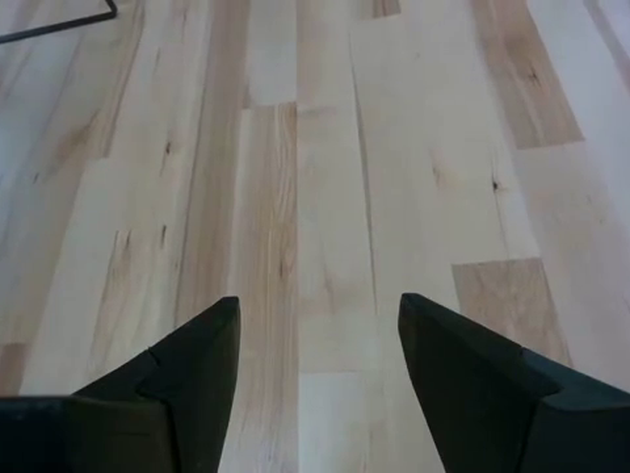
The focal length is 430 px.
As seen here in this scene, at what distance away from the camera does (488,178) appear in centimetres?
26.6

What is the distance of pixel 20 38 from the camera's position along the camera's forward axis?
43.7cm

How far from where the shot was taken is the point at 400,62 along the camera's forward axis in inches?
12.81

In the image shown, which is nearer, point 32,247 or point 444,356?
point 444,356

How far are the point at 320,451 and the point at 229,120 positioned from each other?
239mm

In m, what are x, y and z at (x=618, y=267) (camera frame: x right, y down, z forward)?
(0.155, 0.016, 0.229)

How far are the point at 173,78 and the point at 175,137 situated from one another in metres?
0.07

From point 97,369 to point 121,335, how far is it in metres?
0.02

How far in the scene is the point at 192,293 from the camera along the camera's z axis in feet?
0.85

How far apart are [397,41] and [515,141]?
0.414 feet

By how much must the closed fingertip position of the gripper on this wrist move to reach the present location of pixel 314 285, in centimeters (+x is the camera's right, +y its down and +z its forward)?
(-0.2, 0.8, 13.9)

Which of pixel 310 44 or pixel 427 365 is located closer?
pixel 427 365

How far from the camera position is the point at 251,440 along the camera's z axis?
21.3cm

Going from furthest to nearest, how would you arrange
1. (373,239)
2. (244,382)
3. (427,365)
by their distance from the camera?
(373,239), (244,382), (427,365)

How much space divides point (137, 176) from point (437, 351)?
28.5cm

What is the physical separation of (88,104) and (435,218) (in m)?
0.31

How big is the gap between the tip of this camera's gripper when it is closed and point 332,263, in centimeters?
14.5

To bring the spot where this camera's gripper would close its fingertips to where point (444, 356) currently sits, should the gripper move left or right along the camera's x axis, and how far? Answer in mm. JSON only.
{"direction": "right", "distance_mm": 24}

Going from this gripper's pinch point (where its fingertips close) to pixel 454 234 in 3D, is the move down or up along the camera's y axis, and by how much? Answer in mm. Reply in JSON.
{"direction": "up", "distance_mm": 21}

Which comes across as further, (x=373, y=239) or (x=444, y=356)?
(x=373, y=239)

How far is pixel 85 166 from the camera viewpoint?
12.88 inches

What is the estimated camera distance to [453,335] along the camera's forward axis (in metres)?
0.08

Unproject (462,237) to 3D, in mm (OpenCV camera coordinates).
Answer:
(83, 0, 250)

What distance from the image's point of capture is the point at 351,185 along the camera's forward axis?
27.9 centimetres

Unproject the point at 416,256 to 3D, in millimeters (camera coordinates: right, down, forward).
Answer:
(57, 12, 248)

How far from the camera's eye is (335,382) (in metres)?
0.22

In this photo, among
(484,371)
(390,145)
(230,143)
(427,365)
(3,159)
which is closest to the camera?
(484,371)
